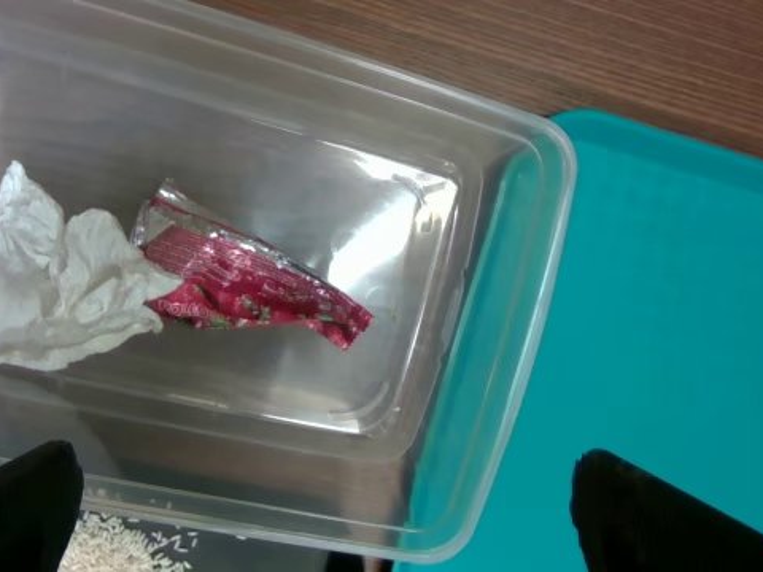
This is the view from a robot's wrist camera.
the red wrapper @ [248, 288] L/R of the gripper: left
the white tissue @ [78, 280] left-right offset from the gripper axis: left by 5in
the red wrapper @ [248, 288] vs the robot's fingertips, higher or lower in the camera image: higher
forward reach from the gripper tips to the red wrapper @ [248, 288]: 6in
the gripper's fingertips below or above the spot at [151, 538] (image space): above
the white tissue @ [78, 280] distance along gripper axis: 6in
